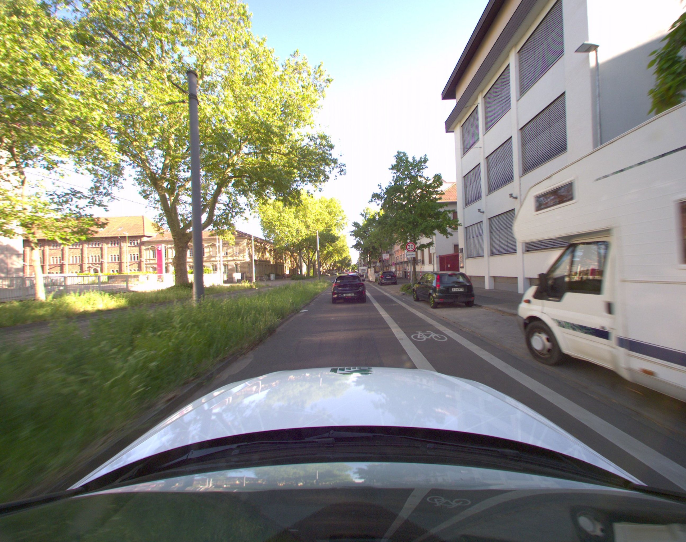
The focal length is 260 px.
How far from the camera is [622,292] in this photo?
2.71 m

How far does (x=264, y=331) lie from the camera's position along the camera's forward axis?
5.85 metres

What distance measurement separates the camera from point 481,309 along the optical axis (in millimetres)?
9335

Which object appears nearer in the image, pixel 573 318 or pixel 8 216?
pixel 573 318

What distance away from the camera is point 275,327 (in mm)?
6496

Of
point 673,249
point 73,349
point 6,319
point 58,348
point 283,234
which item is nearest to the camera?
point 673,249

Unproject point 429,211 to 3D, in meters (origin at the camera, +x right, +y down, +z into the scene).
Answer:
(4.81, -3.35, 15.05)

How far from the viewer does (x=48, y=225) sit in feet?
39.4

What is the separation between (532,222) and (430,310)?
6286 millimetres

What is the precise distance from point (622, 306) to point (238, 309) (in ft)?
24.8

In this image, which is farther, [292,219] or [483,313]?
[292,219]

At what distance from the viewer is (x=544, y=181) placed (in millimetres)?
3690

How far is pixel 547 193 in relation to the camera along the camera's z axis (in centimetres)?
368

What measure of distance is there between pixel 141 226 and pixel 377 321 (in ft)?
247

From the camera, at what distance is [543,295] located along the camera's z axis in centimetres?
403

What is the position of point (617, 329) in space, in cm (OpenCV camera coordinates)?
(292, 64, 277)

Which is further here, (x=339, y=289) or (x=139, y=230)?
(x=139, y=230)

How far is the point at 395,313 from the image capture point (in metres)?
9.21

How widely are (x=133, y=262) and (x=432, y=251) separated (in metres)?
67.4

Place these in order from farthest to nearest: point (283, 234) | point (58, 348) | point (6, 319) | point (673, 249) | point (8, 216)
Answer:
point (283, 234) > point (8, 216) > point (6, 319) > point (58, 348) > point (673, 249)

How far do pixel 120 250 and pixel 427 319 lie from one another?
250 ft

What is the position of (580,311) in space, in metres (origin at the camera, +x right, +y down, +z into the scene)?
(3.07, 0.54, 3.38)

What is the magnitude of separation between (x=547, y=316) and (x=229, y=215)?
2738 cm
